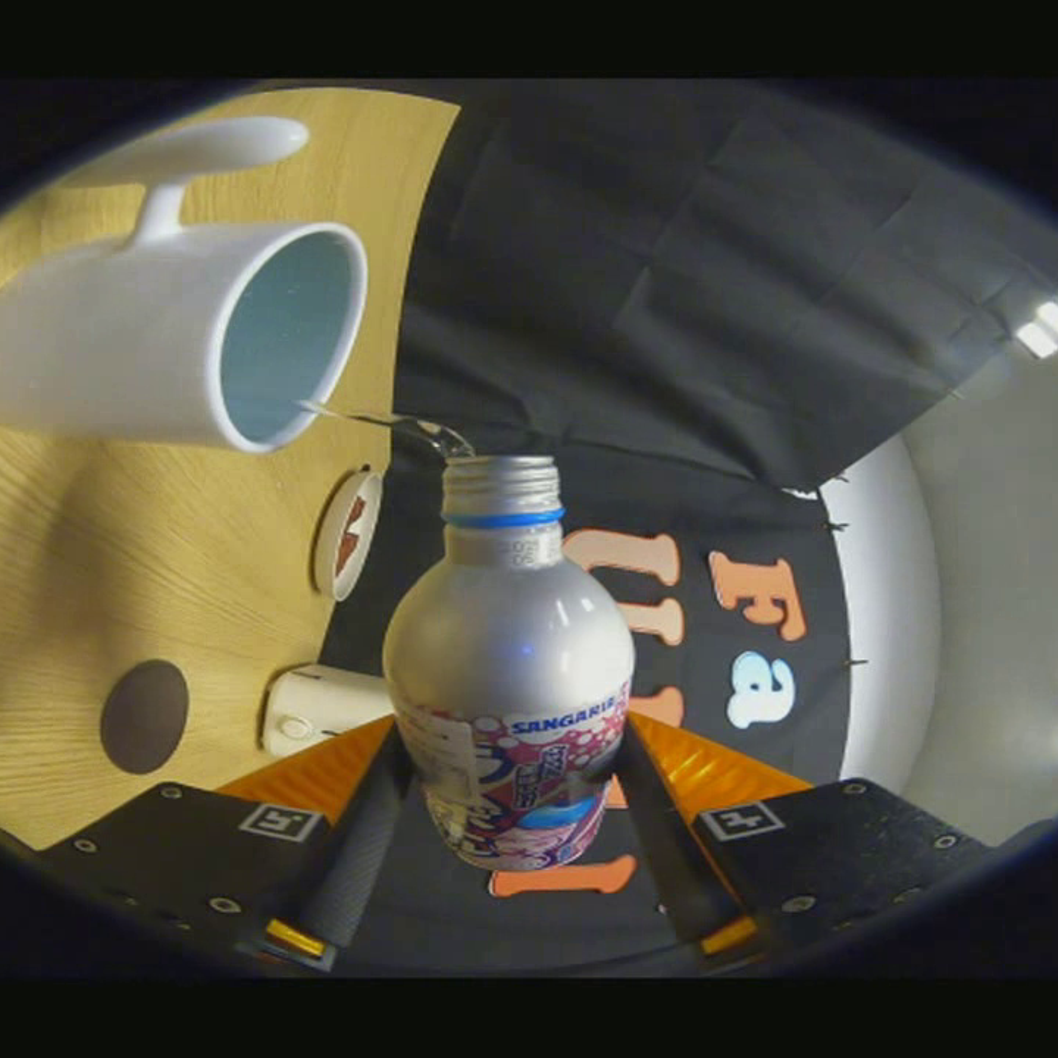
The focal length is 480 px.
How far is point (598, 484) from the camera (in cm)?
103.1
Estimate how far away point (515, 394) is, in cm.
92.0
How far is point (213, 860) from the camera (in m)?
0.053
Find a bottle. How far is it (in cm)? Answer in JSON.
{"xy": [510, 659], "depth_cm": 9.8}
